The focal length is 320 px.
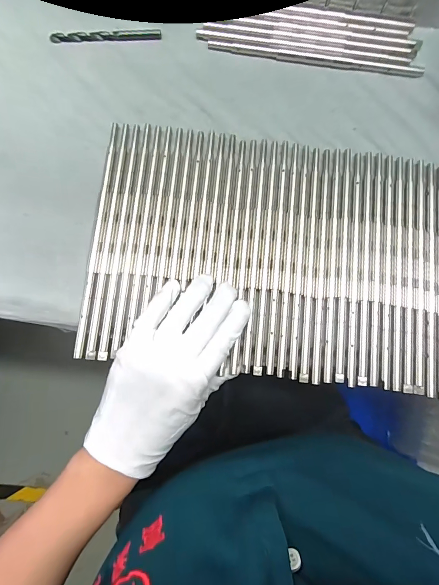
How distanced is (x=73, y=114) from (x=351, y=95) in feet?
0.88

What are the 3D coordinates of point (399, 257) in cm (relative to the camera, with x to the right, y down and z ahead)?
(16.1, -3.2, 28.5)

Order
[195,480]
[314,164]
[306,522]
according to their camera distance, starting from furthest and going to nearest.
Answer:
[314,164], [195,480], [306,522]

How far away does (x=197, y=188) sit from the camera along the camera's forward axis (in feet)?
0.94

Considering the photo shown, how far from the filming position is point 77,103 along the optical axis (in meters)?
0.30

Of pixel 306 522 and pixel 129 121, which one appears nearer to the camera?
pixel 306 522

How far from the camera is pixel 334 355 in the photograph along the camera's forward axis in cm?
27.2

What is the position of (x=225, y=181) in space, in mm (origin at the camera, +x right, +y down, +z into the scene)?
(5, -101, 291)

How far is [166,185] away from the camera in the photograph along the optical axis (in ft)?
0.94

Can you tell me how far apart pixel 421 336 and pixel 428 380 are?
37 mm

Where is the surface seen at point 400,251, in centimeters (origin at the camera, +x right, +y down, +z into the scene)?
(16.2, -3.7, 28.5)

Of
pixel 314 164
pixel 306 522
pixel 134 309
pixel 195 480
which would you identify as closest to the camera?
pixel 306 522

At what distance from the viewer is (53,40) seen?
1.003 feet

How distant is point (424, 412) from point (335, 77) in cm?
53.8

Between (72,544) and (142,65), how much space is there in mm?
412

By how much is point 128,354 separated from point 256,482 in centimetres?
12.7

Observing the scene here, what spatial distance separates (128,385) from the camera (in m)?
0.24

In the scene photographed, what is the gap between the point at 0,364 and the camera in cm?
95.3

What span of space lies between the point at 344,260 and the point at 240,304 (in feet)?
0.34

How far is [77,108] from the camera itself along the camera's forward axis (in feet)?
0.98

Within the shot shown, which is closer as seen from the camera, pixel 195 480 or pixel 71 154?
pixel 195 480

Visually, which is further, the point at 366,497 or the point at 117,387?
the point at 117,387

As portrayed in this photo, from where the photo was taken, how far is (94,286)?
27.1cm
